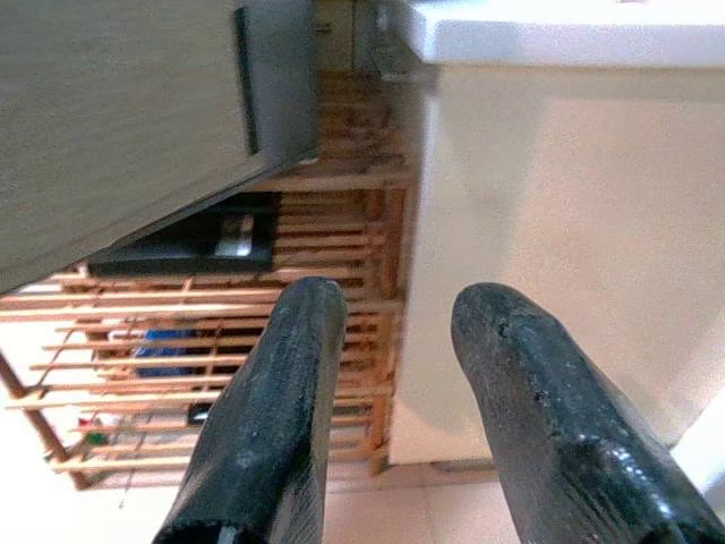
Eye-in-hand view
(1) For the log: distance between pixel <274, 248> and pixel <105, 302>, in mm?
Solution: ~281 mm
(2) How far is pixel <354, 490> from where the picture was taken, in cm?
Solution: ~90 cm
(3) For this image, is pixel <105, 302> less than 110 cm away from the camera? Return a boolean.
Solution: True
